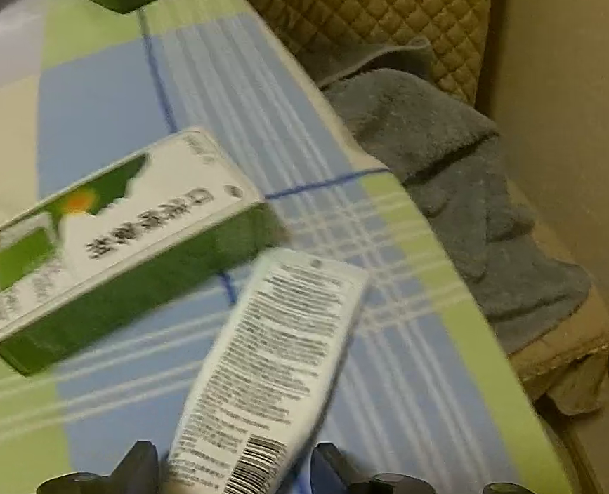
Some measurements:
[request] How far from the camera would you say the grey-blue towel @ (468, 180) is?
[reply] It's roughly 0.584 m from the lens.
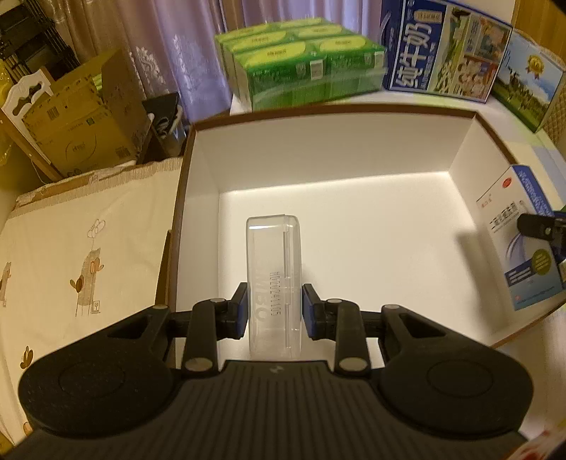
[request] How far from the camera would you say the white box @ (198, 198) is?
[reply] It's roughly 0.239 m from the lens.
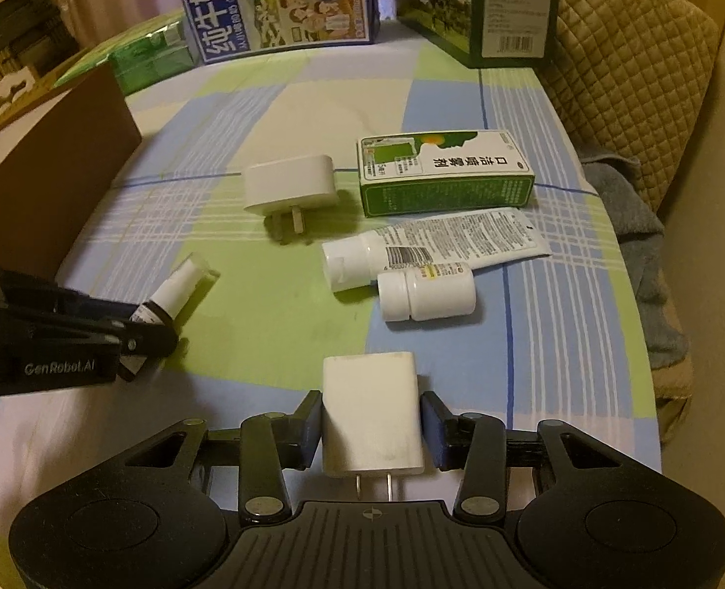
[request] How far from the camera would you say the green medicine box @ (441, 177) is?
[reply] It's roughly 0.217 m from the lens.
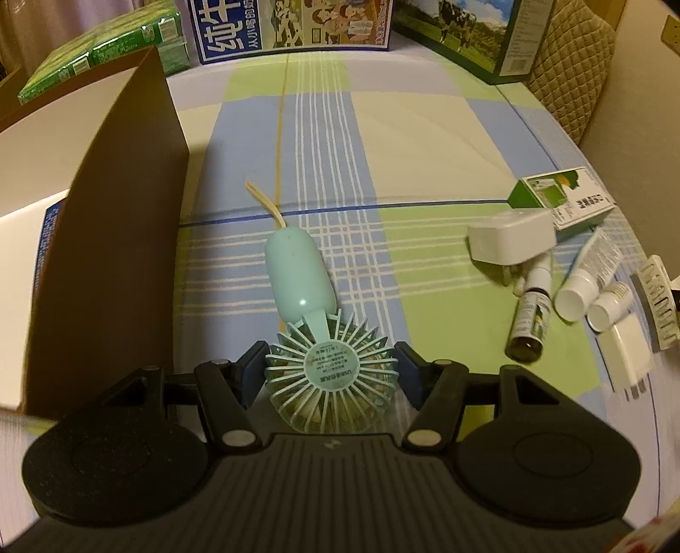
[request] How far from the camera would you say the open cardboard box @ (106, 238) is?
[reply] It's roughly 0.115 m from the lens.
